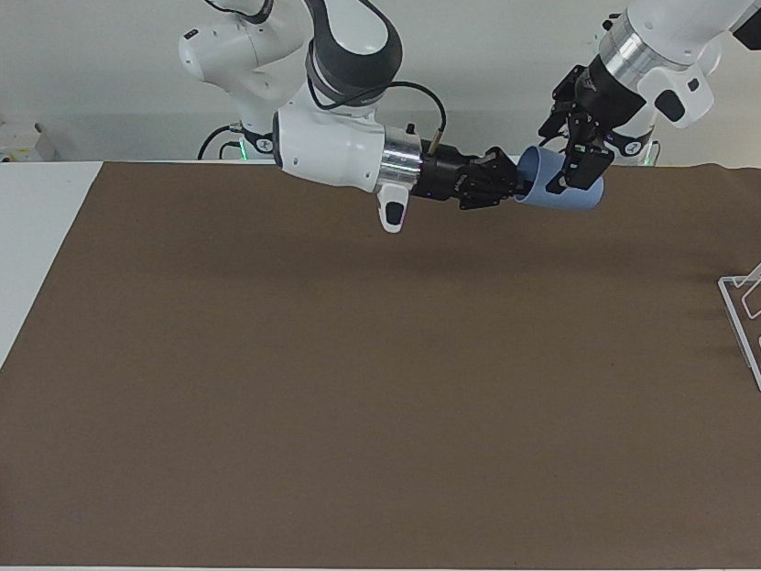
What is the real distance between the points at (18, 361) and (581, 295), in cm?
98.6
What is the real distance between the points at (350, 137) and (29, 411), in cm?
70.6
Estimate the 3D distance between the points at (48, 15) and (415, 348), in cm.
147.0
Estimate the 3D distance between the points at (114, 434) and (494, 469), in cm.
59.6
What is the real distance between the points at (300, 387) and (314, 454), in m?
0.117
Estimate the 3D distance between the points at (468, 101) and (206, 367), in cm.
126.2
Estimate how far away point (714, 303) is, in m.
1.044
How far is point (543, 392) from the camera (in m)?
0.940
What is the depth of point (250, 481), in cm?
84.7
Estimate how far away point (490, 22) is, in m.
1.632
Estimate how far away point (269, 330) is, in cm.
99.6
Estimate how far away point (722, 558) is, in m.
0.791
